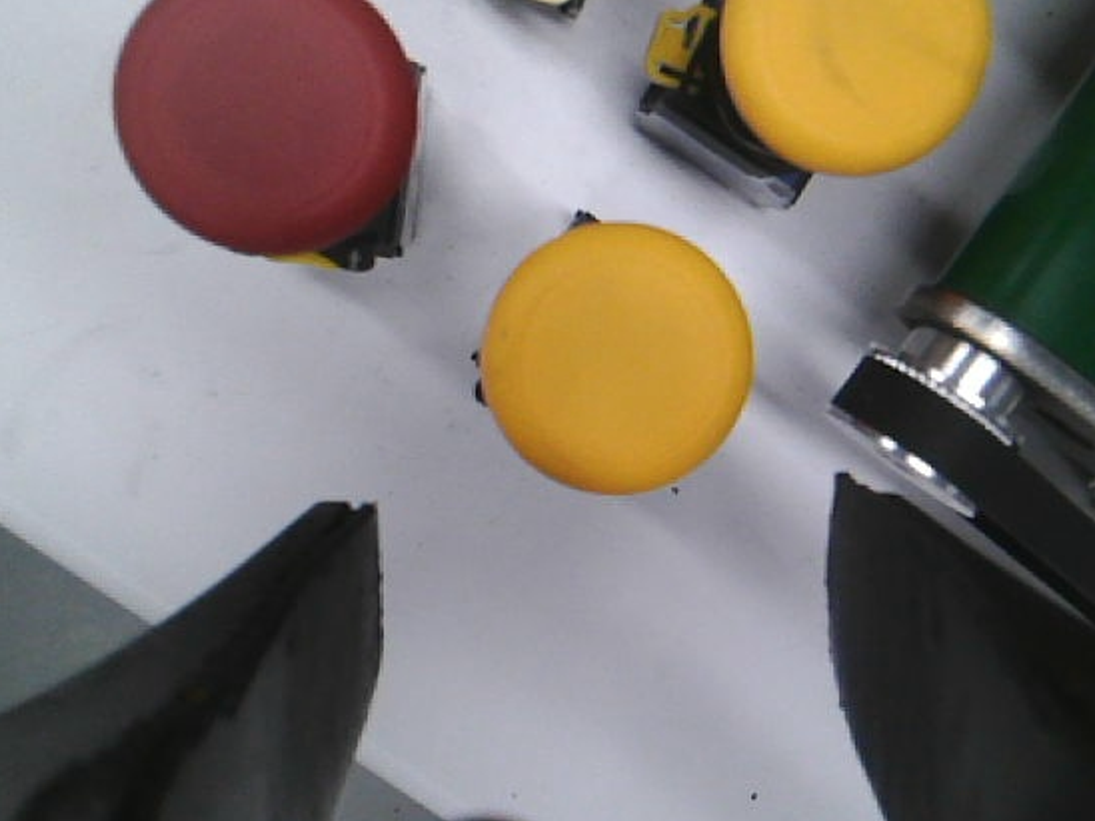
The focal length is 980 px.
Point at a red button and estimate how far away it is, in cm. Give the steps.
Location: (266, 84)
Edges: (114, 105), (416, 105)
Size in pixels = 416 - 114 = 302 px
Actual size ≈ 3.8 cm
Distance from the camera = focal length * actual size / size in pixels = 980 * 3.8 / 302 = 12.3 cm
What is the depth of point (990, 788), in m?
0.083
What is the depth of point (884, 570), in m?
0.112
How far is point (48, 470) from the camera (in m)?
0.201
